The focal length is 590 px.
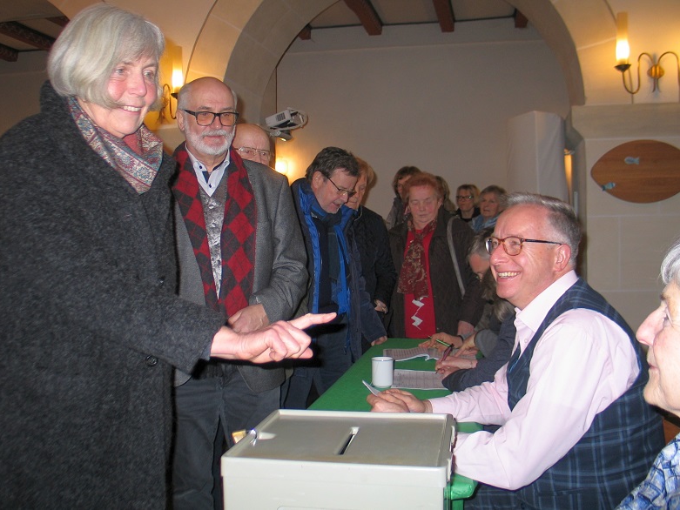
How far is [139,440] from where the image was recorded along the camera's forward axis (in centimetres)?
123

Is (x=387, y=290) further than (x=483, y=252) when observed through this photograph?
Yes

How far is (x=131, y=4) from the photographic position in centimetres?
423

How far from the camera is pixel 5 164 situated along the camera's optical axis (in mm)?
1117

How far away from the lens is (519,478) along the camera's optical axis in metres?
1.45

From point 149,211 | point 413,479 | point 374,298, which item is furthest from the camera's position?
point 374,298

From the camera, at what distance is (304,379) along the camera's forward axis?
3074 mm

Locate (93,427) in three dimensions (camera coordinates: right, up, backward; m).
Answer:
(-0.48, -0.34, -1.15)

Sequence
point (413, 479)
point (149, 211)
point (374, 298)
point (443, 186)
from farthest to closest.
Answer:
point (443, 186)
point (374, 298)
point (149, 211)
point (413, 479)

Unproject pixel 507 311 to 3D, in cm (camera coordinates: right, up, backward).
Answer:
(67, -23, -237)

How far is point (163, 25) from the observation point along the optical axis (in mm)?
4200

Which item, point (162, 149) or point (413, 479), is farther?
point (162, 149)

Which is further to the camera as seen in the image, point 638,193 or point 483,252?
point 638,193

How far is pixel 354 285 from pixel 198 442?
152 centimetres

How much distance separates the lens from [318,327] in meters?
3.07

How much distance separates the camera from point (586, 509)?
4.91 feet

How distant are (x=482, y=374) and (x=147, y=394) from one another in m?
1.30

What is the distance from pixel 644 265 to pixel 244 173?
116 inches

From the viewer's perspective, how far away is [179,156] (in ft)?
7.22

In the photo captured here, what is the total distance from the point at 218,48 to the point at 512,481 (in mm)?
3705

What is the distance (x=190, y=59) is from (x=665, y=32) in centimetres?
319

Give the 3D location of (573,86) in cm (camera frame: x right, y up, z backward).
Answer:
(166, 120, -419)

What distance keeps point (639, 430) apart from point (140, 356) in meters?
1.27
